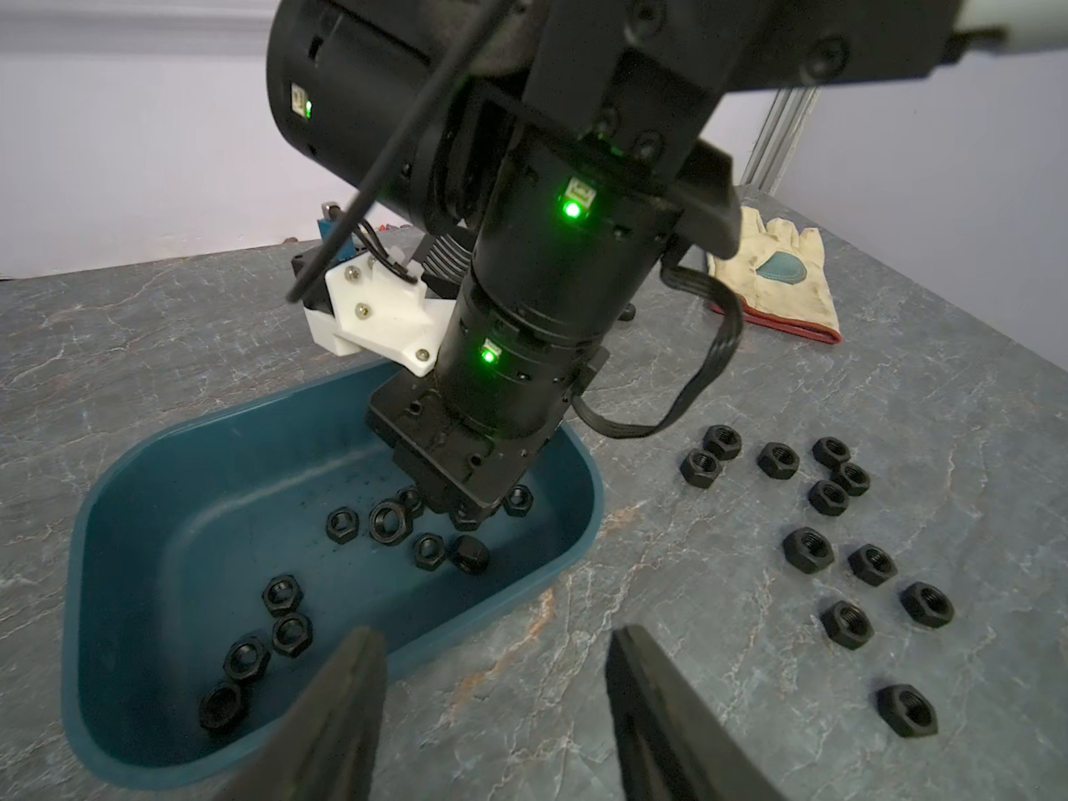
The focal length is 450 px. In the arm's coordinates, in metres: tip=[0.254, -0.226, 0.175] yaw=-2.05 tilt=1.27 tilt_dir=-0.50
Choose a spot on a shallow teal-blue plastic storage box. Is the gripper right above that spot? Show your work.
Shallow teal-blue plastic storage box: at (175, 498)
Where the gripper would land: (461, 779)
Offset right in the picture ≈ -0.175 m
Offset up in the picture ≈ 0.118 m
Picture right, in the arm's axes = (cos(yaw), sin(yaw)) = (cos(-2.05), sin(-2.05)) = (-0.461, -0.887)
Picture up, in the arm's axes = (-sin(yaw), cos(yaw)) = (0.887, -0.461)
Move = offset right × picture right + offset up × picture up = -0.175 × (-0.461, -0.887) + 0.118 × (0.887, -0.461) = (0.185, 0.101) m
Target = tip + move = (0.254, -0.226) + (0.185, 0.101) = (0.439, -0.125) m
Distance to move = √(0.185² + 0.101²) = 0.211 m
Lined up (within 0.02 m)? 0.211 ≥ 0.02, so no
